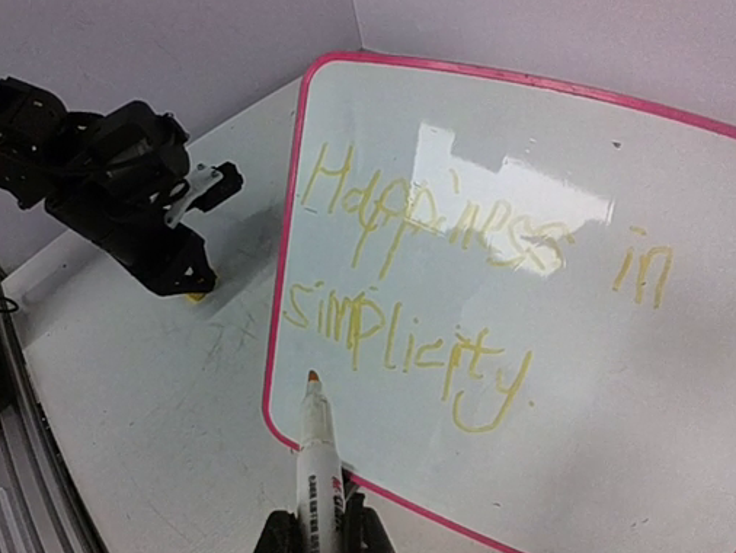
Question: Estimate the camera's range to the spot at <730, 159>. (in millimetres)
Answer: 188 millimetres

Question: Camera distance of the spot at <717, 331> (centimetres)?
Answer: 20.5 centimetres

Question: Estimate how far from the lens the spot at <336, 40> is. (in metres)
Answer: 0.865 metres

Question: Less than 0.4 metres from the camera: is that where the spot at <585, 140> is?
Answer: yes

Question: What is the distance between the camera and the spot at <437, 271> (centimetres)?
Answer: 27.3 centimetres

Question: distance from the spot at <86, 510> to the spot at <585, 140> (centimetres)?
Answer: 47.6 centimetres

